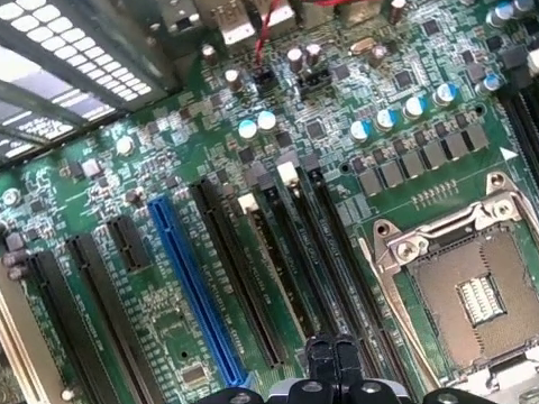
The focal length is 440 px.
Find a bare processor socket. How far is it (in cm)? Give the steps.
Position in the image: (476, 291)
Edge pixels: (457, 243), (506, 359)
Size in the image = sqrt((506 - 457)**2 + (359 - 243)**2) = 126 px
Actual size ~ 5.7 cm
Depth = focal length * actual size / size in the image = 440 * 5.7 / 126 = 19.9 cm
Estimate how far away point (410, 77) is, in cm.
19.9
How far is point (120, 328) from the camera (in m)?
0.198
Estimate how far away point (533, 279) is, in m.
0.199
